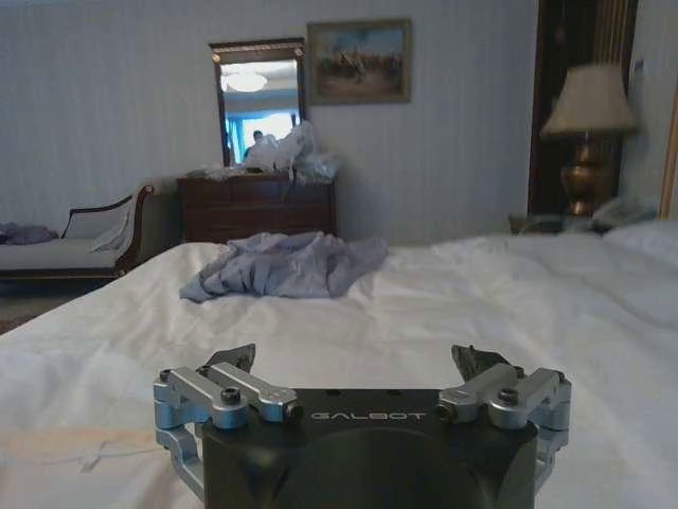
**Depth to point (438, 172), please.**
3434 mm.

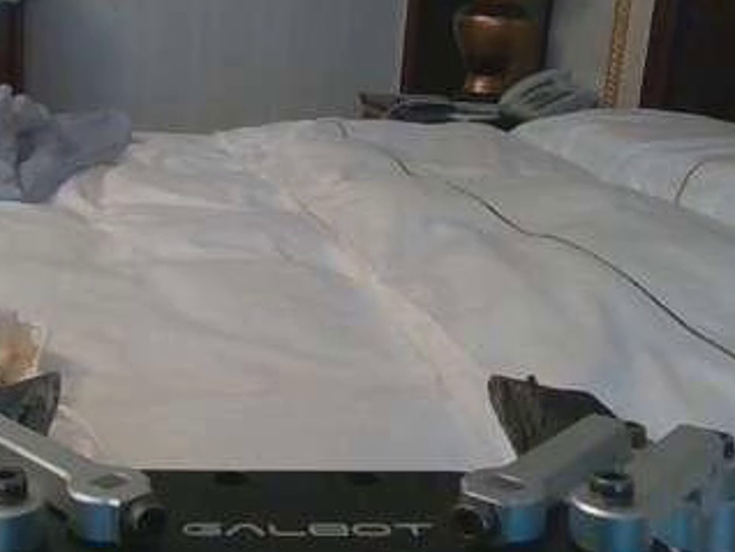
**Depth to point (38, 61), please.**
3435 mm.

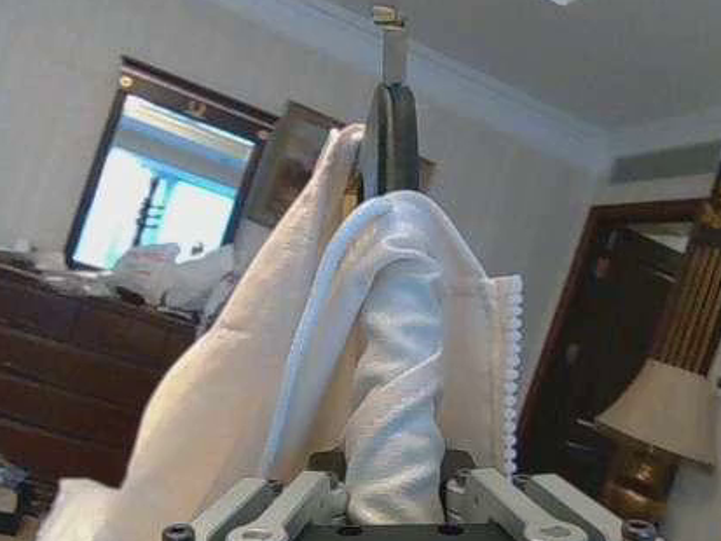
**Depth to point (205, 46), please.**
3280 mm.

